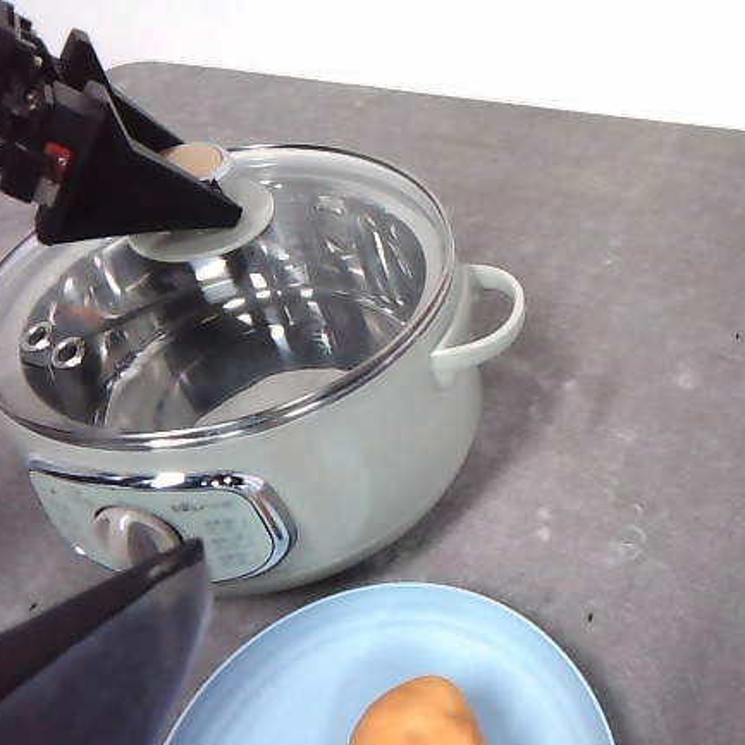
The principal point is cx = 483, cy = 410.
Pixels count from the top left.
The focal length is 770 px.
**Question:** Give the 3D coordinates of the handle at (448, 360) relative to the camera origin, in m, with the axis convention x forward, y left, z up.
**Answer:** (0.366, 0.017, 0.024)

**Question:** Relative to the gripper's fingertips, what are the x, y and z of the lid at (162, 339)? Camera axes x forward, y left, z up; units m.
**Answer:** (0.340, 0.195, 0.069)

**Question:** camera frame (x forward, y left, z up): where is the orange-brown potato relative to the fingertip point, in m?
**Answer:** (0.166, 0.025, -0.101)

